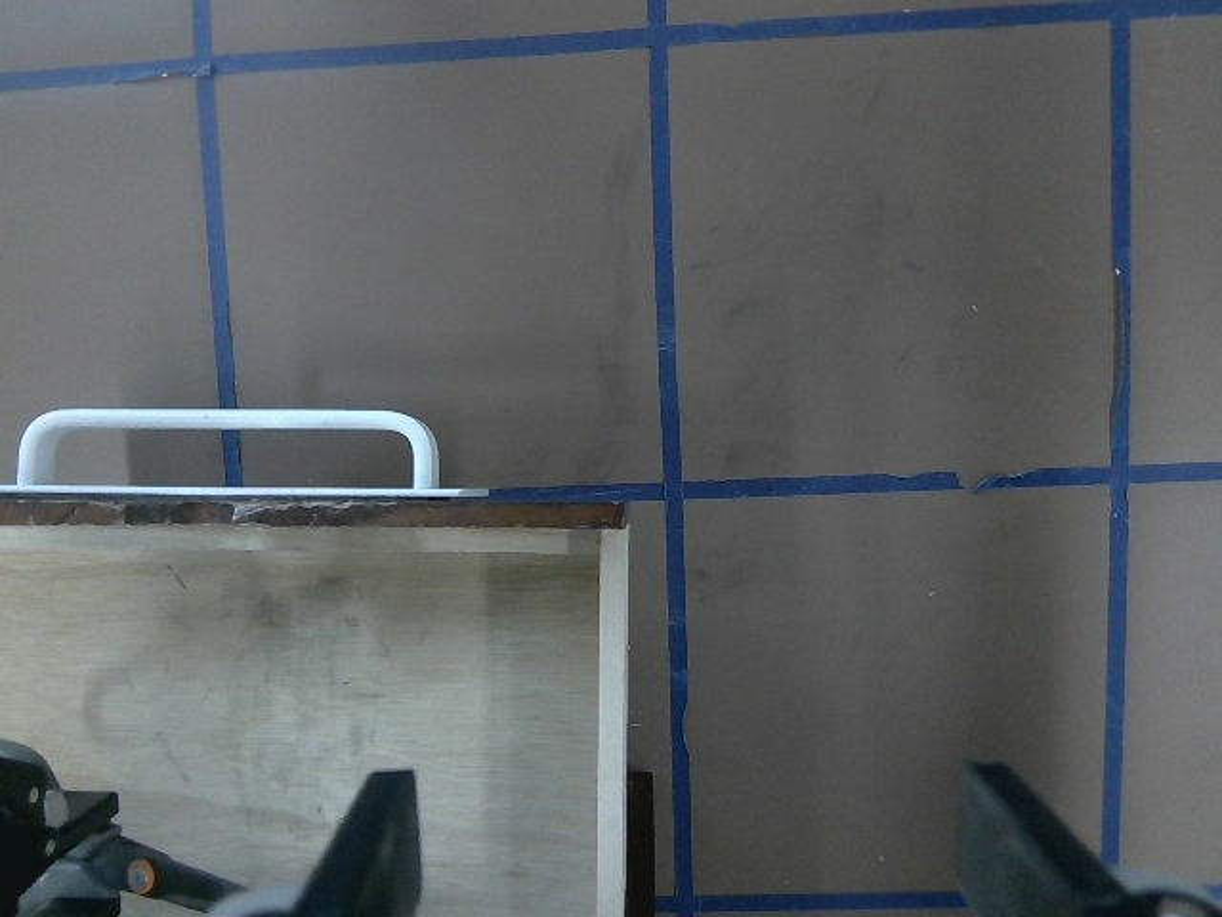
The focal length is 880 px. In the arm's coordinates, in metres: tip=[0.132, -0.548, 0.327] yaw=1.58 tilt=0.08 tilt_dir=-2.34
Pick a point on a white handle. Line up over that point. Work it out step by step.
White handle: pixel (41, 440)
Going straight down, the gripper lands at: (671, 540)
Error right in the image ≈ -0.251 m
Error up in the image ≈ 0.061 m
Image right, in the arm's axes = (cos(yaw), sin(yaw)) = (cos(1.58), sin(1.58)) = (-0.009, 1.000)
Image up, in the arm's axes = (-sin(yaw), cos(yaw)) = (-1.000, -0.009)
Move = error right * image right + error up * image up = -0.251 * (-0.009, 1.000) + 0.061 * (-1.000, -0.009) = (-0.059, -0.252) m
Goal = tip + move = (0.132, -0.548) + (-0.059, -0.252) = (0.073, -0.800) m
Distance to move = sqrt((-0.059)^2 + (-0.252)^2) = 0.259 m
Lined up already (within 0.02 m)? 0.259 >= 0.02, so no
